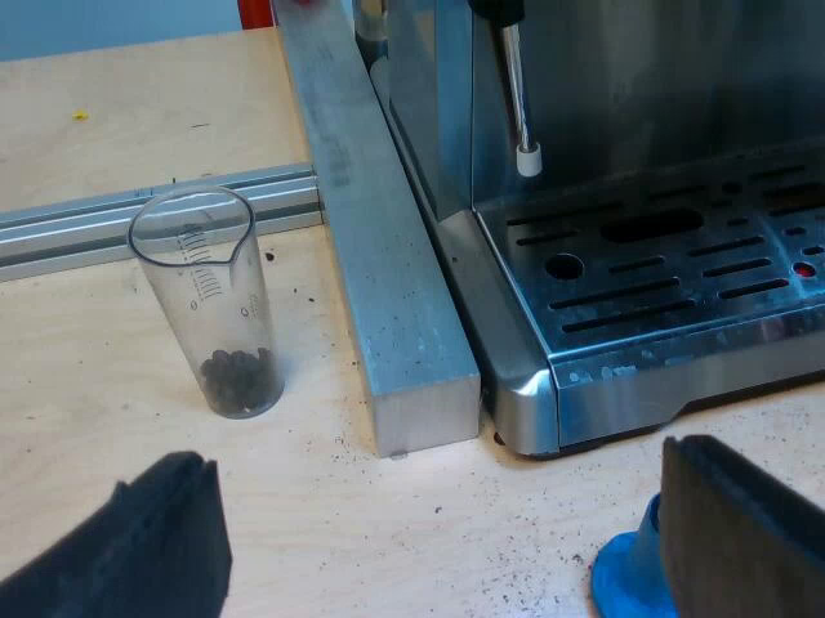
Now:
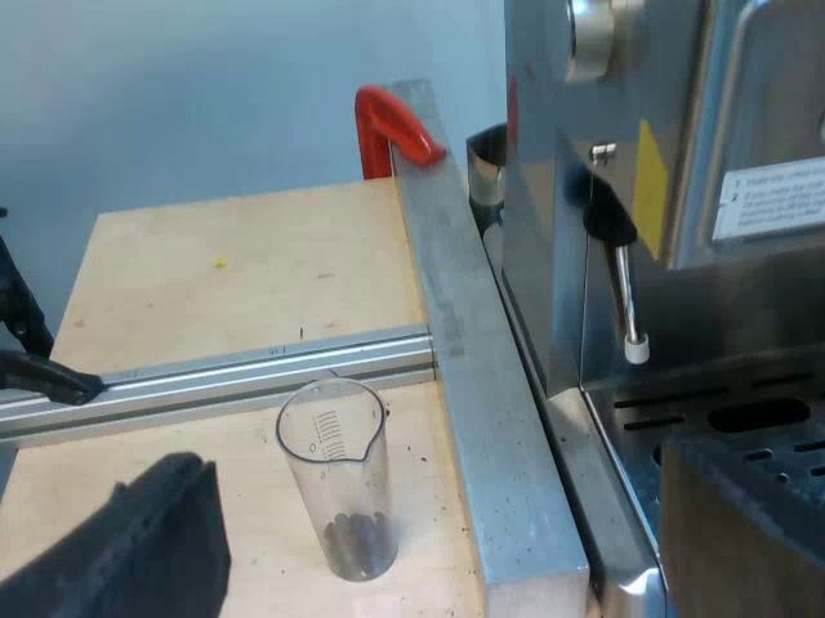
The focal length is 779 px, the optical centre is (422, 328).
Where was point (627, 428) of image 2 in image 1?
[519, 243]
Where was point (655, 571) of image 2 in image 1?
[546, 372]
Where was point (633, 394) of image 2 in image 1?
[526, 212]
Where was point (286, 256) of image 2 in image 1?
[156, 107]
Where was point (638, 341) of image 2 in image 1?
[530, 149]
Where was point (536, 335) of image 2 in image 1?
[425, 157]
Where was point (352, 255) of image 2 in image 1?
[230, 104]
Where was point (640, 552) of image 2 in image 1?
[530, 357]
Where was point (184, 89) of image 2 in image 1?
out of view
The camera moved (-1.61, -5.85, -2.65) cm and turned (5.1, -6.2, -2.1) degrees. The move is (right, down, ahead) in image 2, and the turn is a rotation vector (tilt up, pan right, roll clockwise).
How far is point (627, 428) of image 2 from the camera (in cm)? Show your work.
In image 1: (519, 243)
Lens distortion: small
Corrected for the turn = (519, 243) rotated by (-5.1, 6.2, 2.1) degrees = (607, 317)
Disparity in y = 317 − 428 = -111 px
Pixels from centre = 317 − 328 = -11 px
Depth = (focal length × move down − pixels from centre × move ahead) / disparity = (779 × (-5.85) − (-11) × (-2.65)) / (-111) = (-4557.15 − 29.15) / (-111) = -4586.3 / (-111) = 41.3 cm
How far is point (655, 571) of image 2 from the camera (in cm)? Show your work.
In image 1: (546, 372)
Lens distortion: small
Corrected for the turn = (546, 372) rotated by (-5.1, 6.2, 2.1) degrees = (633, 450)
Disparity in y = 450 − 571 = -121 px
Pixels from centre = 450 − 328 = 122 px
Depth = (focal length × move down − pixels from centre × move ahead) / disparity = (779 × (-5.85) − 122 × (-2.65)) / (-121) = (-4557.15 − (-323.3)) / (-121) = -4233.85 / (-121) = 35.0 cm
